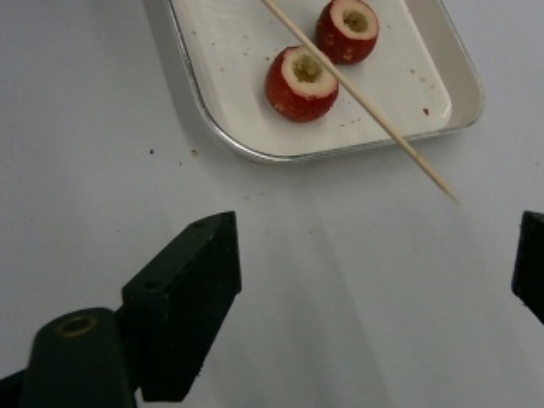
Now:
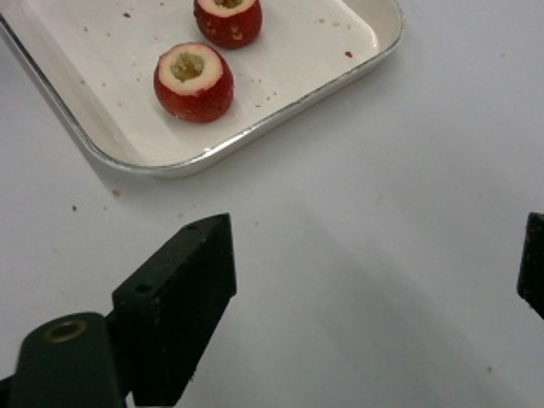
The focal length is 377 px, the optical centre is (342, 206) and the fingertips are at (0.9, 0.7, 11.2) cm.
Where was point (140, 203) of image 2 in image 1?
[214, 171]
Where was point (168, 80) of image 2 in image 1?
[288, 74]
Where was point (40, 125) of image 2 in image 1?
[140, 54]
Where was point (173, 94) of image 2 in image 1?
[289, 89]
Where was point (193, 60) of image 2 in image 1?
[311, 64]
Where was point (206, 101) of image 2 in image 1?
[312, 107]
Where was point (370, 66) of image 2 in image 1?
[446, 134]
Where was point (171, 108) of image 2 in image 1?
[276, 98]
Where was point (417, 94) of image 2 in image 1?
[467, 170]
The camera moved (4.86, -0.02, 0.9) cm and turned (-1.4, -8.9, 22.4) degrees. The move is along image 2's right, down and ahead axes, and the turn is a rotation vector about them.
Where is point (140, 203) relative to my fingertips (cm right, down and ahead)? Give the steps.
In image 1: (214, 171)
Lens distortion: small
Corrected for the turn = (214, 171) rotated by (1.4, 8.9, -22.4) degrees = (270, 202)
Disparity in x = 270 − 140 = 130 px
Pixels from centre = 270 − 342 = -72 px
Depth = (focal length × move right − pixels from centre × move ahead) / disparity = (377 × 4.86 − (-72) × 0.9) / 130 = (1832.22 − (-64.8)) / 130 = 1897.02 / 130 = 14.6 cm
Right of the camera = (x − centre x) × depth / focal length = (140 − 342) × 14.6 / 377 = -7.8 cm
Down from the camera = (y − centre y) × depth / focal length = (203 − 206) × 14.6 / 377 = -0.1 cm
Offset = (right, down, depth) − fingertips = (-7.8, -0.1, 14.6) − (0.9, 0.7, 11.2) = (-8.7, -0.8, 3.4) cm
Would closing now pinch that exact spot? no
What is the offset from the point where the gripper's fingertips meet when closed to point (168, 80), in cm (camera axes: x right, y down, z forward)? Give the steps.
In image 1: (288, 74)
Lens distortion: small
Corrected for the turn = (288, 74) rotated by (1.4, 8.9, -22.4) degrees = (298, 86)
Disparity in x = 298 − 168 = 130 px
Pixels from centre = 298 − 342 = -44 px
Depth = (focal length × move right − pixels from centre × move ahead) / disparity = (377 × 4.86 − (-44) × 0.9) / 130 = (1832.22 − (-39.6)) / 130 = 1871.82 / 130 = 14.4 cm
Right of the camera = (x − centre x) × depth / focal length = (168 − 342) × 14.4 / 377 = -6.6 cm
Down from the camera = (y − centre y) × depth / focal length = (80 − 206) × 14.4 / 377 = -4.8 cm
Offset = (right, down, depth) − fingertips = (-6.6, -4.8, 14.4) − (0.9, 0.7, 11.2) = (-7.5, -5.5, 3.2) cm
Would closing now pinch that exact spot? no
